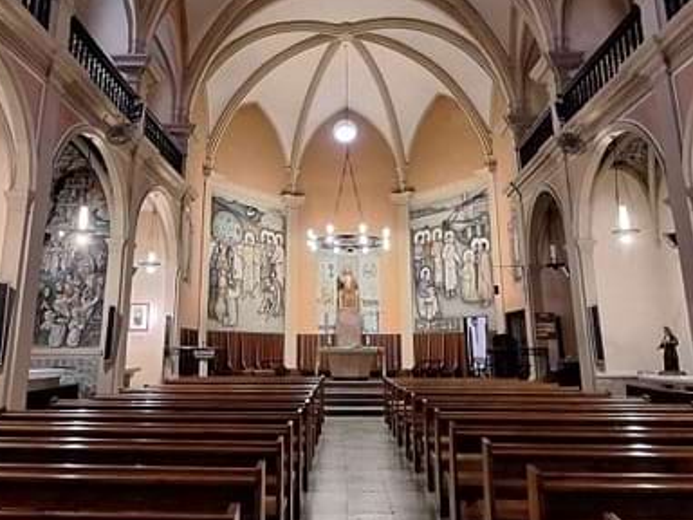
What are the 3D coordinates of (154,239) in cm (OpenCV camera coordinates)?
(-412, -47, 1228)

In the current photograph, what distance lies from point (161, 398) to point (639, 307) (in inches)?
303

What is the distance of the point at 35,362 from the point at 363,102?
12.3 meters

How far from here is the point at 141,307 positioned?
11.8 m

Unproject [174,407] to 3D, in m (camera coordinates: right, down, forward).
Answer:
(-1.51, 1.28, 5.12)

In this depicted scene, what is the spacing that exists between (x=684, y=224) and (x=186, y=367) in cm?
1024

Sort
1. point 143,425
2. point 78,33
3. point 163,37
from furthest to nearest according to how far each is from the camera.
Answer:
point 163,37 → point 78,33 → point 143,425

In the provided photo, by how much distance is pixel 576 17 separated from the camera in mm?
9955

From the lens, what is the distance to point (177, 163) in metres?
12.0

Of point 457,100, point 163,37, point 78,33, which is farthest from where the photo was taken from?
point 457,100

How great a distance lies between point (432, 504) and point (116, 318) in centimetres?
603

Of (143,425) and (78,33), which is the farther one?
(78,33)

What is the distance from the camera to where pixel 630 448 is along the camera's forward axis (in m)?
2.97

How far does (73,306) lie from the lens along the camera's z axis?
9703 mm

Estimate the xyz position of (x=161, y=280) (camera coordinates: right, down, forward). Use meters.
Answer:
(-3.80, 0.41, 11.85)

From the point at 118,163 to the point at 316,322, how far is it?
975 centimetres

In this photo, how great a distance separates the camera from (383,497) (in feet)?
15.8

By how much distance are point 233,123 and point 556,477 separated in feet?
53.4

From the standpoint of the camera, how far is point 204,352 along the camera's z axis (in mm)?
12760

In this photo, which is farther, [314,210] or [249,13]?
[314,210]

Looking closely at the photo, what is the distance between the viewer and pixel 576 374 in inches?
398

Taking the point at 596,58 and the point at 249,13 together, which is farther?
the point at 249,13

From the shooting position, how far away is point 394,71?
1681cm
